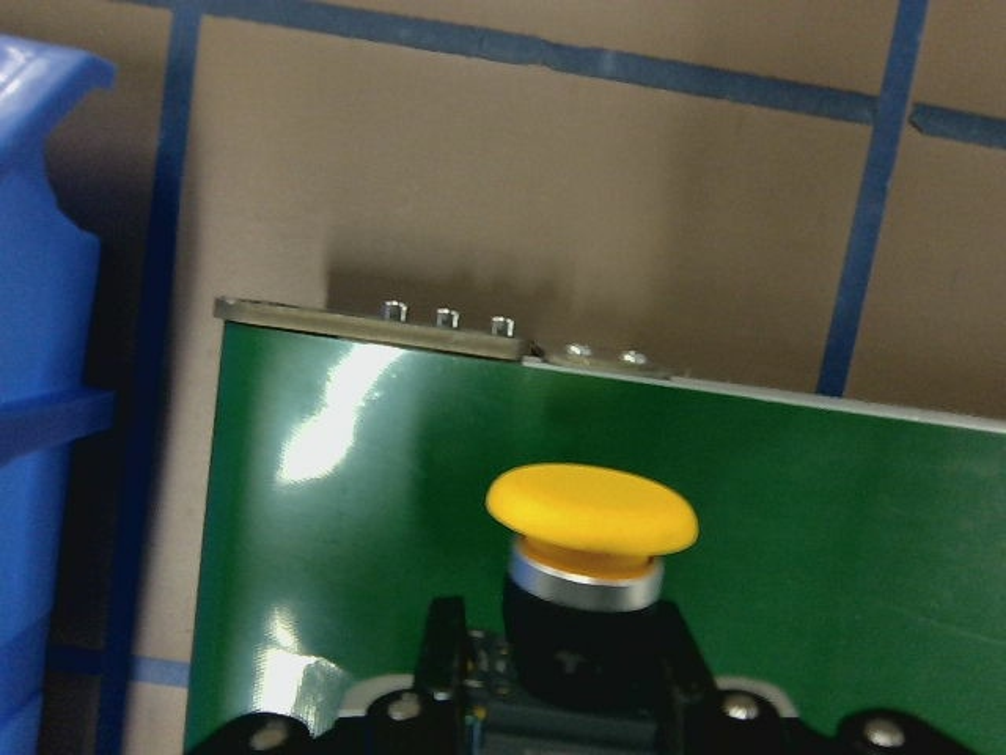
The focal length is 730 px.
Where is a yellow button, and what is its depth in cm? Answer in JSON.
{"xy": [588, 519], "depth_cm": 14.0}
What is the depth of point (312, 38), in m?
0.245
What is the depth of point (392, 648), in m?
0.199
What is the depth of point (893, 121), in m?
0.249
